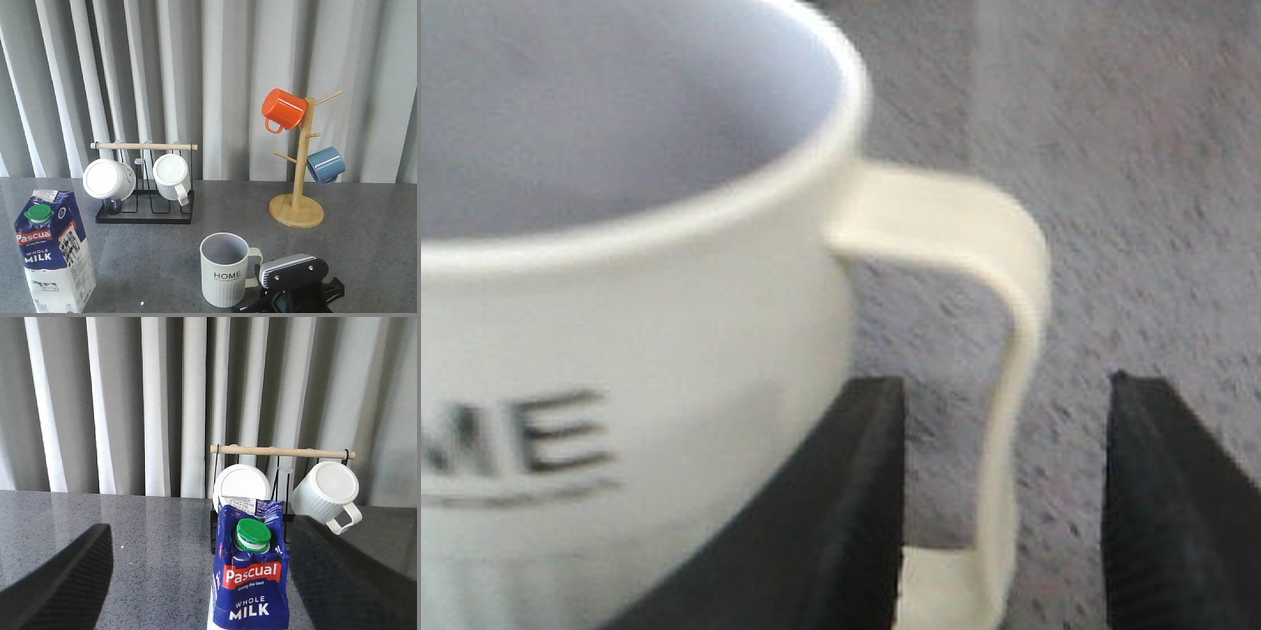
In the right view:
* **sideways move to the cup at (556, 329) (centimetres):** left 4.6
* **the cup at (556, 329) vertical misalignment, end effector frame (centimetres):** up 1.9
